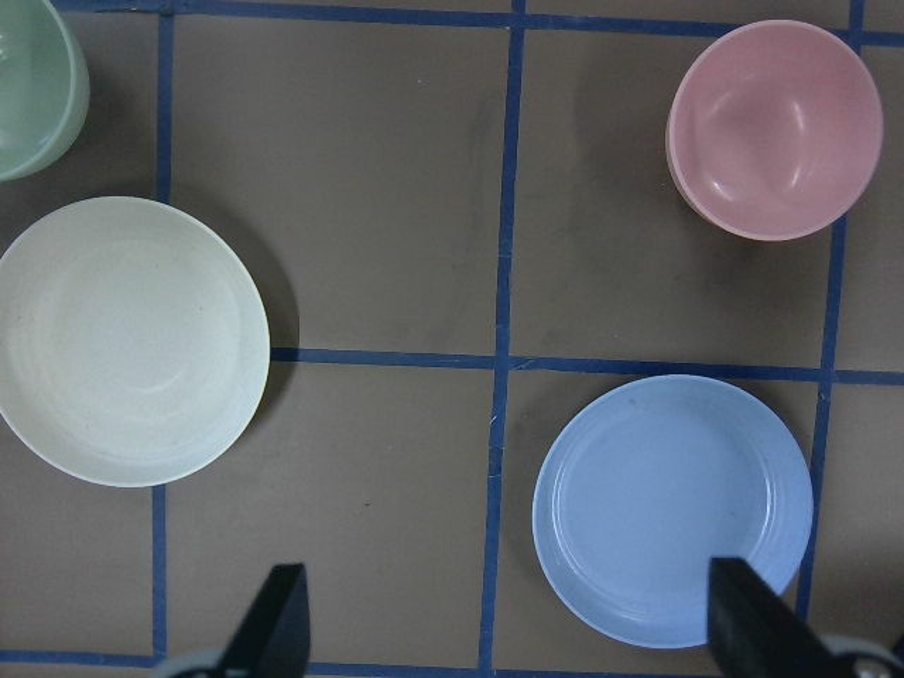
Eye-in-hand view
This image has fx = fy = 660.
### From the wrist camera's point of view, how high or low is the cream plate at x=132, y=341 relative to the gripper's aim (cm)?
up by 2.2

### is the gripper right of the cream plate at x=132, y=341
Yes

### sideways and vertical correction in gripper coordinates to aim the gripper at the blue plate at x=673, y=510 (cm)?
right by 14.9, then down by 10.6

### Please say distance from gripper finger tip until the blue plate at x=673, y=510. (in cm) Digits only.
36.7

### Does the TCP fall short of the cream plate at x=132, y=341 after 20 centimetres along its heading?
Yes

